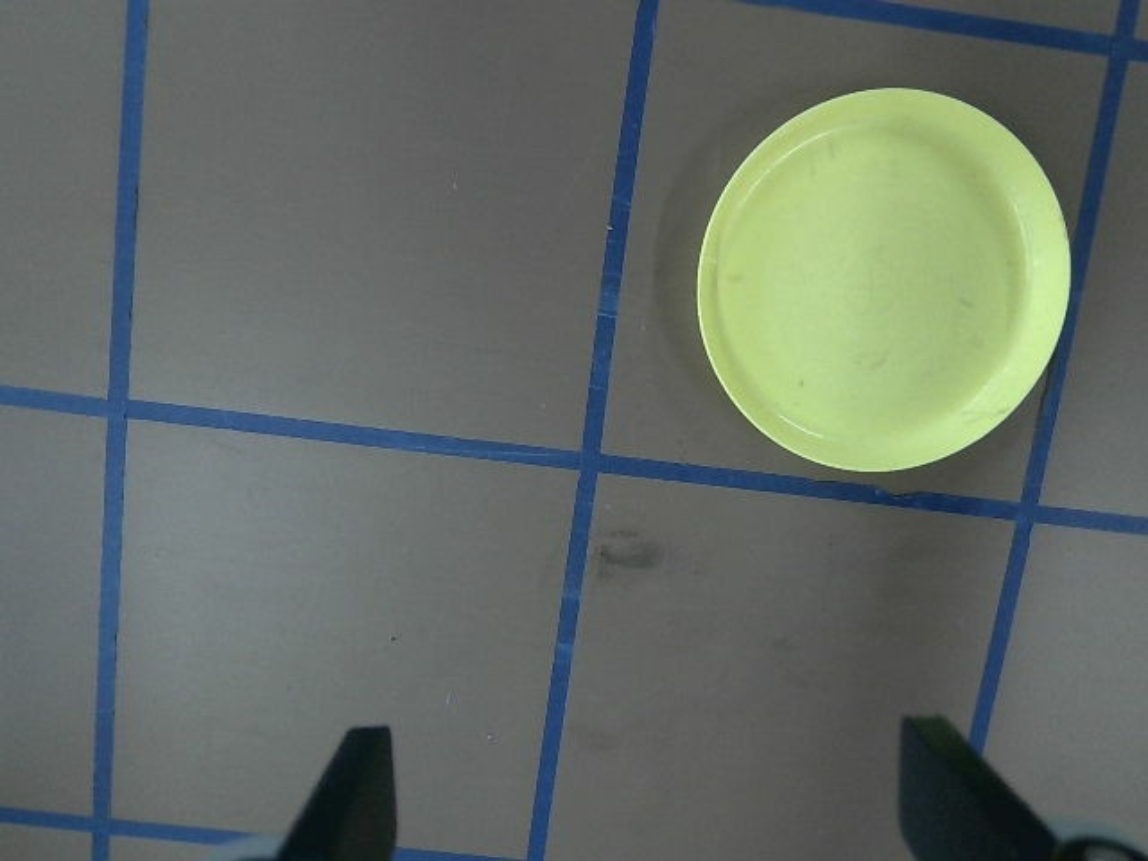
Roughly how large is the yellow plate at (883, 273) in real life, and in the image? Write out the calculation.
Real size: about 18.9 cm
Edges: (884, 90), (884, 470)
Size in the image = 470 - 90 = 380 px
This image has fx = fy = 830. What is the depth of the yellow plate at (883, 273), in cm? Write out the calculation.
Depth = focal length * real size / size in the image = 830 * 18.9 / 380 = 41.3 cm
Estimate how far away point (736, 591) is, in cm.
45.6
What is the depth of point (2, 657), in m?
0.45
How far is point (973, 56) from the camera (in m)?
0.41
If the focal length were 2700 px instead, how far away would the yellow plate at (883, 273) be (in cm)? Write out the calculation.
Depth = focal length * real size / size in the image = 2700 * 18.9 / 380 = 134.3 cm
